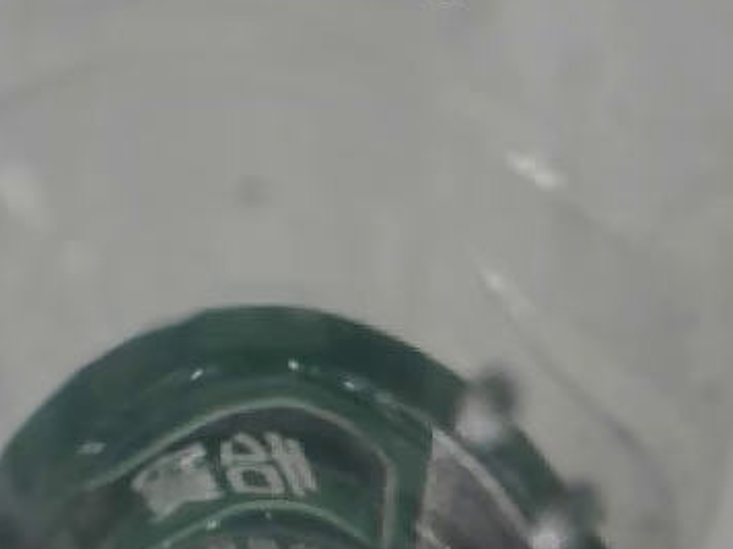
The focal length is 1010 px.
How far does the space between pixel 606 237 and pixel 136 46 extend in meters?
0.202

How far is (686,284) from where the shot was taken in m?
0.428

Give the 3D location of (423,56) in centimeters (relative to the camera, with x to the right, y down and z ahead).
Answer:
(2.1, -8.3, 39.3)

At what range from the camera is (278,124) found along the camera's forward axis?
0.393 meters

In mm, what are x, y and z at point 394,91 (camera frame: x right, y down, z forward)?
(10, -71, 396)

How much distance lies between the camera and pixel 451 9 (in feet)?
1.274

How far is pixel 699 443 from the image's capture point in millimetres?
451

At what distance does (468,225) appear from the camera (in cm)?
41.4

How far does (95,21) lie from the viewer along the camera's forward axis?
0.376 m

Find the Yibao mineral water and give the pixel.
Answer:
(274, 461)

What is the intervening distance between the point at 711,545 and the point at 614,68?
232 millimetres

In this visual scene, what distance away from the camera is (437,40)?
39.2 cm

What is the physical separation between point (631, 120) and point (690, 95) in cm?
2.2

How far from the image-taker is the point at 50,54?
37.9 cm
